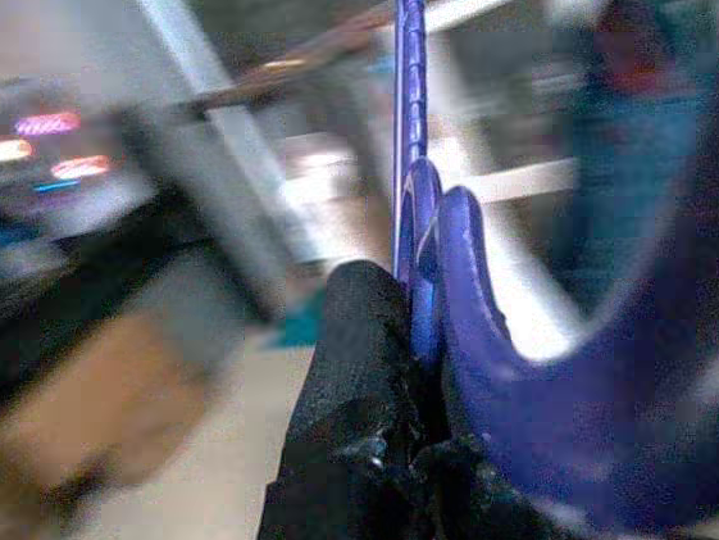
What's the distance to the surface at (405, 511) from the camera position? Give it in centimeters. approx. 6.4 centimeters
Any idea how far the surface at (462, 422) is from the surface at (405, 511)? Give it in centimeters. approx. 1.3 centimeters
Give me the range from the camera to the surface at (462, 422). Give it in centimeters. approx. 6.7 centimeters
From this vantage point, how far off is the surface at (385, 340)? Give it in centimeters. approx. 7.0 centimeters
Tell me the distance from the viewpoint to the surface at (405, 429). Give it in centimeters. approx. 6.4 centimeters
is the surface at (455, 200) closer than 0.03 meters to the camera no
